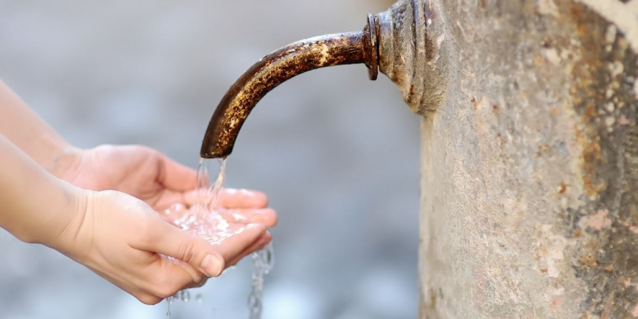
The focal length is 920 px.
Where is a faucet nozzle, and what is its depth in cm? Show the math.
Position in the image: (281, 73)
Endpoints: (200, 152), (375, 22)
Size in pixels = √((375 - 200)² + (152 - 22)²) = 218 px
Real size ≈ 16.5 cm
Depth = focal length × real size / size in pixels = 920 × 16.5 / 218 = 69.6 cm
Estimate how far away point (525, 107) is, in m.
0.604
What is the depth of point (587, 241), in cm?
60.4
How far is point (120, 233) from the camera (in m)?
0.704
